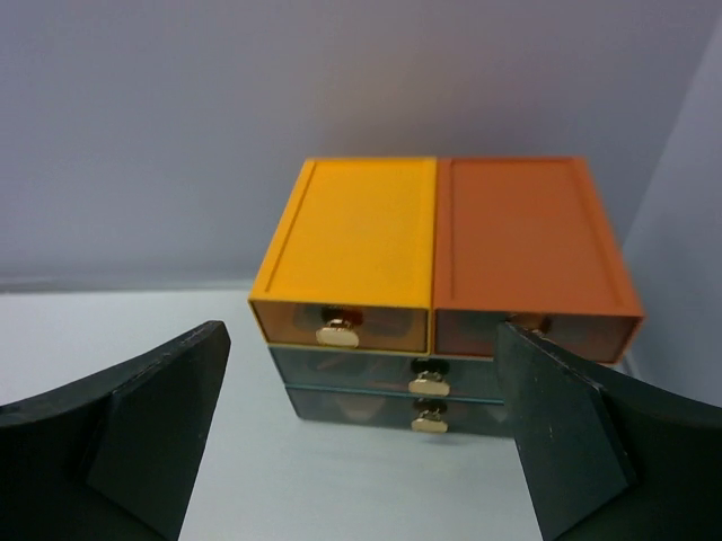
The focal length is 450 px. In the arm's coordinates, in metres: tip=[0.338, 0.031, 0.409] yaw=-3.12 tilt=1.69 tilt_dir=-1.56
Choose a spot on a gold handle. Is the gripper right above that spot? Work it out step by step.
Gold handle: at (430, 423)
Spot straight below the gripper: (389, 520)
Gap right in the picture ≈ 0.042 m
Gap up in the picture ≈ 0.157 m
Picture right, in the arm's axes = (cos(yaw), sin(yaw)) = (cos(-3.12), sin(-3.12)) = (-1.000, -0.022)
Picture up, in the arm's axes = (-sin(yaw), cos(yaw)) = (0.022, -1.000)
Move = gap right × picture right + gap up × picture up = 0.042 × (-1.000, -0.022) + 0.157 × (0.022, -1.000) = (-0.039, -0.158) m
Target = tip + move = (0.338, 0.031) + (-0.039, -0.158) = (0.299, -0.127) m
Distance to move = √((-0.039)² + (-0.158)²) = 0.163 m
Lined up (within 0.02 m)? 0.163 ≥ 0.02, so no
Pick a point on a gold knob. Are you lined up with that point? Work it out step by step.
Gold knob: at (430, 383)
Spot straight below the gripper: (389, 520)
Gap right in the picture ≈ 0.041 m
Gap up in the picture ≈ 0.154 m
Picture right, in the arm's axes = (cos(yaw), sin(yaw)) = (cos(-3.12), sin(-3.12)) = (-1.000, -0.022)
Picture up, in the arm's axes = (-sin(yaw), cos(yaw)) = (0.022, -1.000)
Move = gap right × picture right + gap up × picture up = 0.041 × (-1.000, -0.022) + 0.154 × (0.022, -1.000) = (-0.038, -0.155) m
Target = tip + move = (0.338, 0.031) + (-0.038, -0.155) = (0.300, -0.124) m
Distance to move = √((-0.038)² + (-0.155)²) = 0.160 m
Lined up (within 0.02 m)? 0.160 ≥ 0.02, so no
